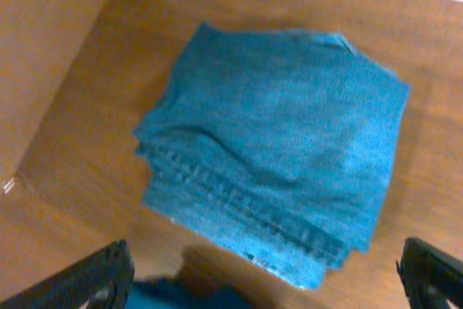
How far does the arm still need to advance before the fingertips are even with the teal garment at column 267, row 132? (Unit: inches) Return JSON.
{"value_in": 7.4}
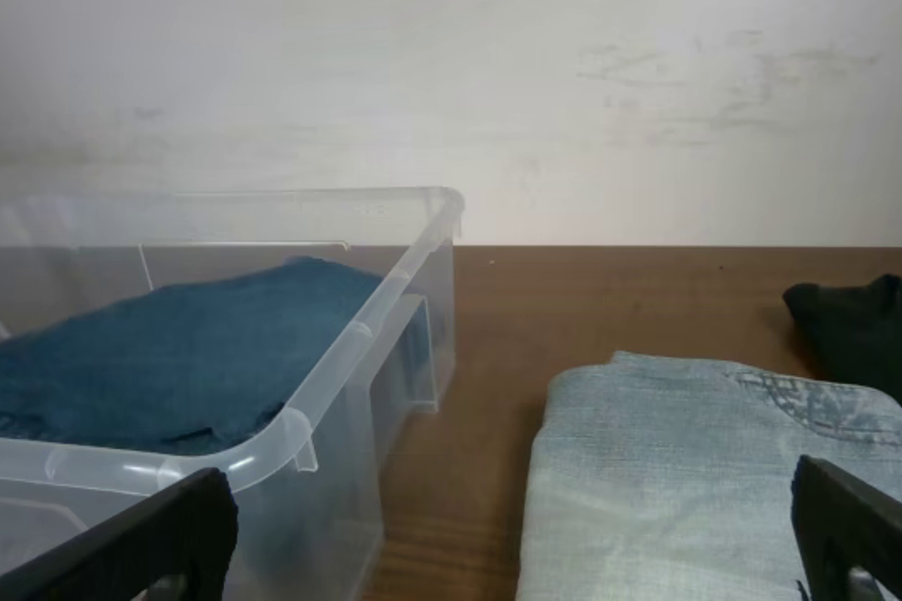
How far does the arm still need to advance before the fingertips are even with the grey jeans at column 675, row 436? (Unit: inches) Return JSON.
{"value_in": 5.8}
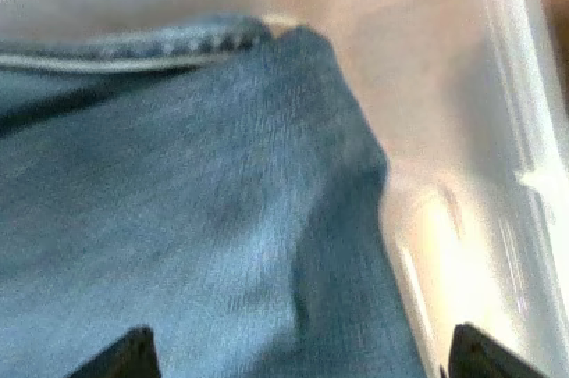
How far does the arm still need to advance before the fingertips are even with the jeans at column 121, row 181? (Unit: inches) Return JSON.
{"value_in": 1.9}
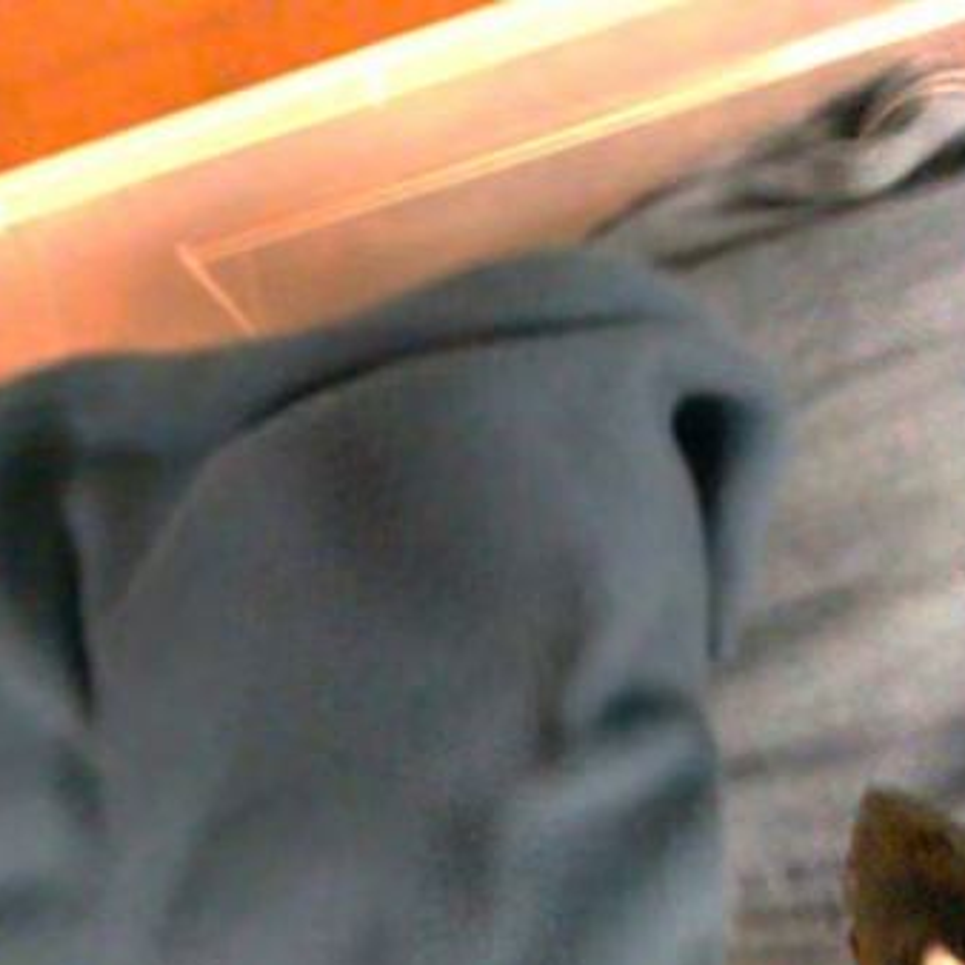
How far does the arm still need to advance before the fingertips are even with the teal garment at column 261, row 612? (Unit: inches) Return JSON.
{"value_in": 2.4}
